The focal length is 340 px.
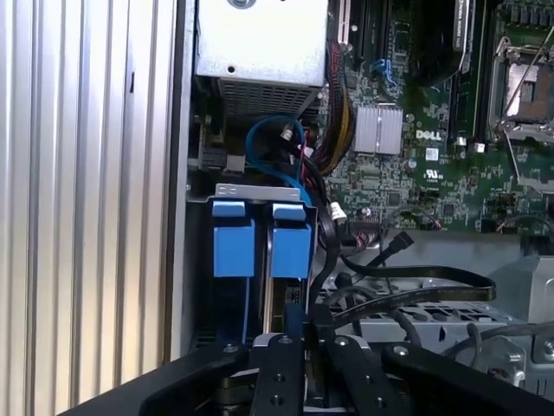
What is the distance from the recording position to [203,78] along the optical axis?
6.47 inches

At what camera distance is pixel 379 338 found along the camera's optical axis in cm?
25.2

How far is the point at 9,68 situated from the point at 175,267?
27.7 cm

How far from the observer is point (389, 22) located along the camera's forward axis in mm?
309

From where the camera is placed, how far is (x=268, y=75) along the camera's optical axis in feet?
0.538

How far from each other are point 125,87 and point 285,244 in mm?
235

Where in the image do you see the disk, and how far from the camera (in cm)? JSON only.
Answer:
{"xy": [290, 250], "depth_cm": 18.1}

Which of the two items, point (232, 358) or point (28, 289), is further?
point (28, 289)

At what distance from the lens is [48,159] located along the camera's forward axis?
1.005 feet

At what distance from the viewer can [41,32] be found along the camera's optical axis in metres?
0.300

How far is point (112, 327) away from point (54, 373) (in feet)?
0.224

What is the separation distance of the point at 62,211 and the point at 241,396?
284 mm

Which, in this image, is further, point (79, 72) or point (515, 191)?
point (515, 191)

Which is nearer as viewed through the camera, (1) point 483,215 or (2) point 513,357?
(2) point 513,357

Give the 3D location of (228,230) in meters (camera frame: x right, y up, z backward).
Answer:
(-0.025, -0.010, -0.176)

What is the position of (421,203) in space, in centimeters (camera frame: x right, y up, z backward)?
(13.9, 0.8, -33.2)

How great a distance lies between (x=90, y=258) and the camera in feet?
1.040

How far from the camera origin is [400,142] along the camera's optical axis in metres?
0.323
